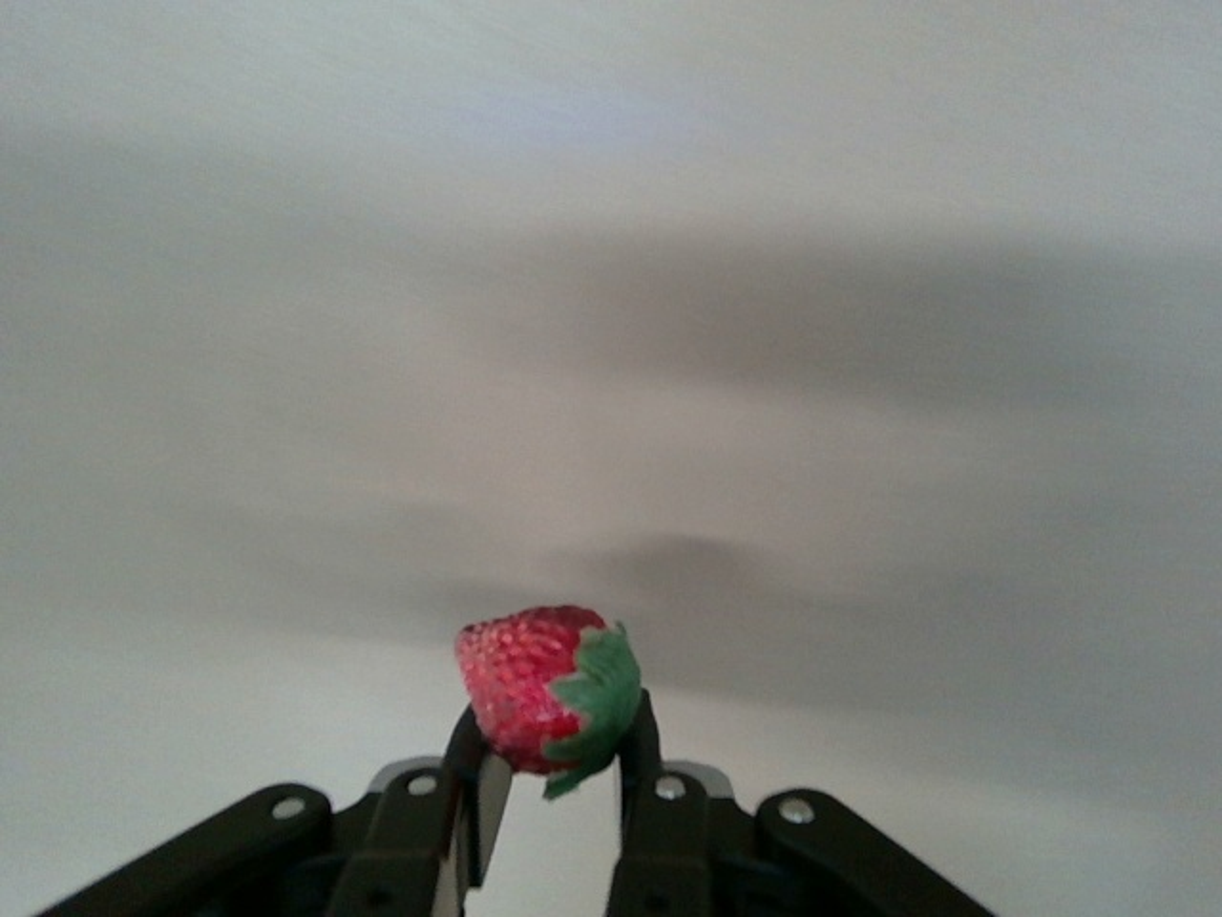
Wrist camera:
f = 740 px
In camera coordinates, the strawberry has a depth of 0.130 m.
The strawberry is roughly 0.032 m across.
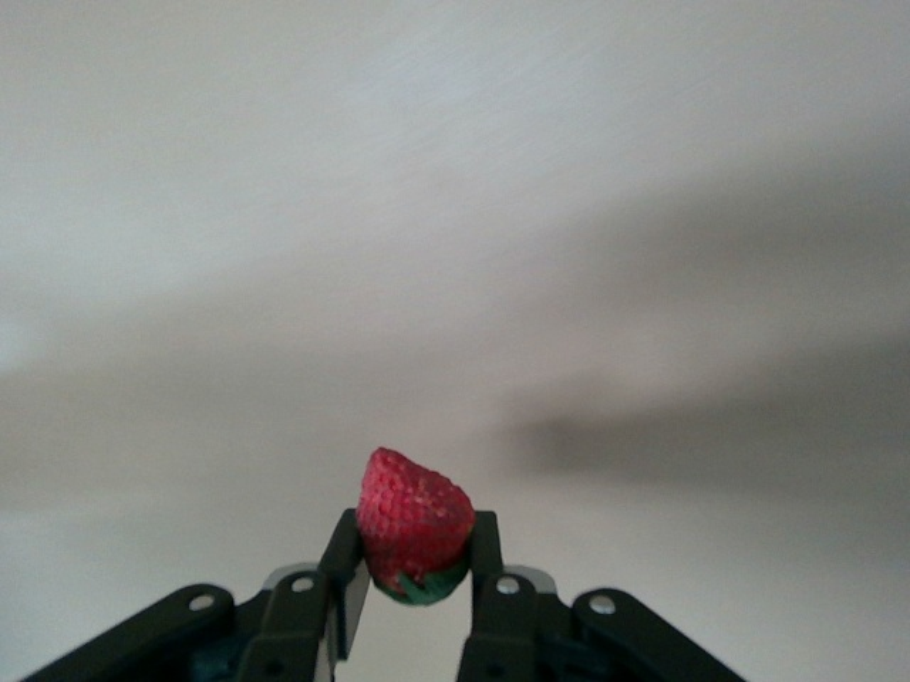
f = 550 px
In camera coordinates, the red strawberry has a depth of 0.129 m.
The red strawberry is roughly 0.029 m across.
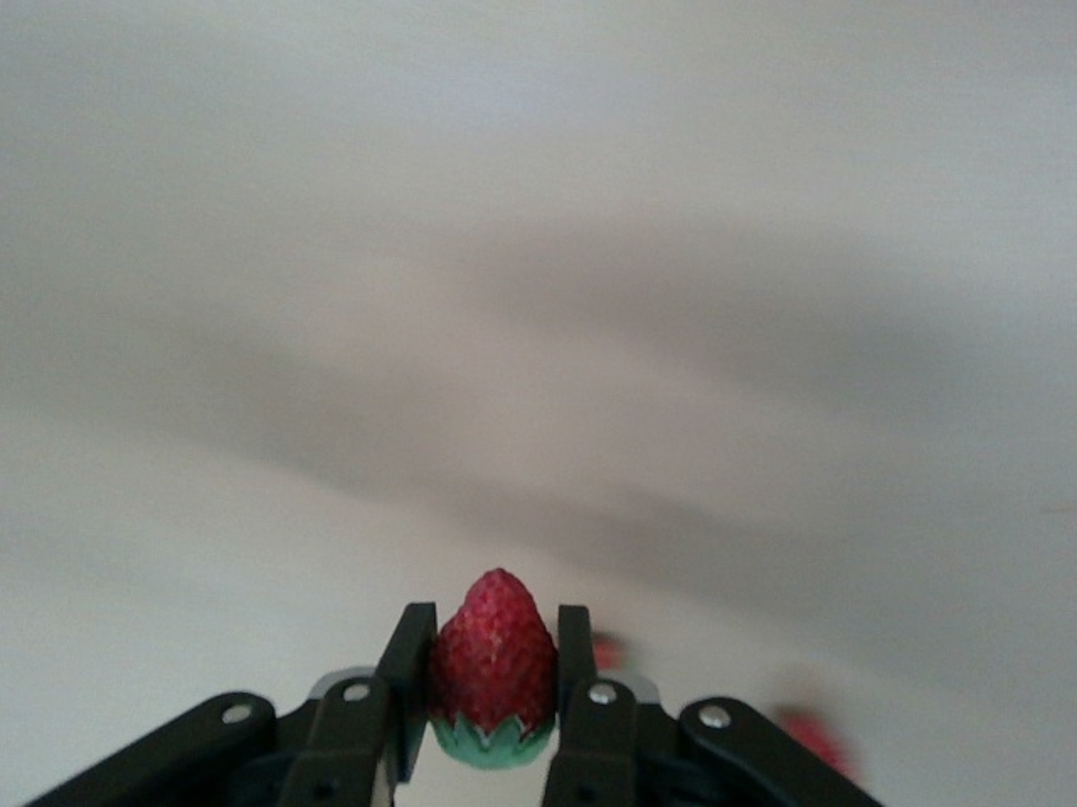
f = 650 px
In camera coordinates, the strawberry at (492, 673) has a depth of 0.124 m.
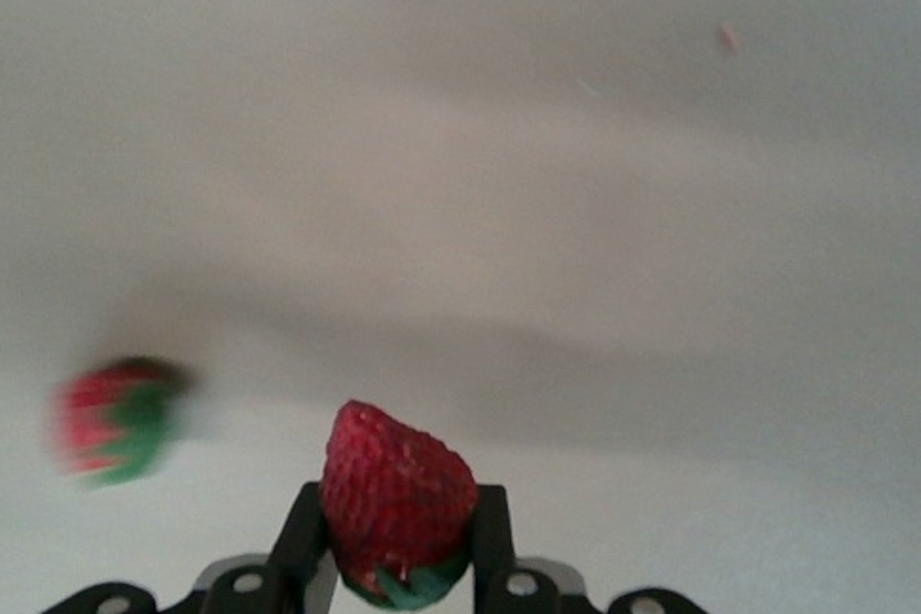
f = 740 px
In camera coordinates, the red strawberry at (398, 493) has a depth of 0.131 m.
